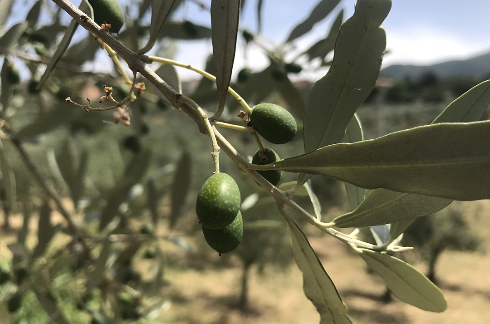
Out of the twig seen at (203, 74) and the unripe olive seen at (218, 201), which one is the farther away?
I think the twig.
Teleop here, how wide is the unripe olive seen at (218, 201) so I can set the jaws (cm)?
Something like 1.3 cm.
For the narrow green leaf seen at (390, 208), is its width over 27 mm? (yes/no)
no
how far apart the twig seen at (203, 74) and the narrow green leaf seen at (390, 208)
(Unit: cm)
My estimate is 7.8 cm.
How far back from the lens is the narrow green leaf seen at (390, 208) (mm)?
Its depth is about 131 mm.
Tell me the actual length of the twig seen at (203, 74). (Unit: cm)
Around 4.2 cm, longest side.
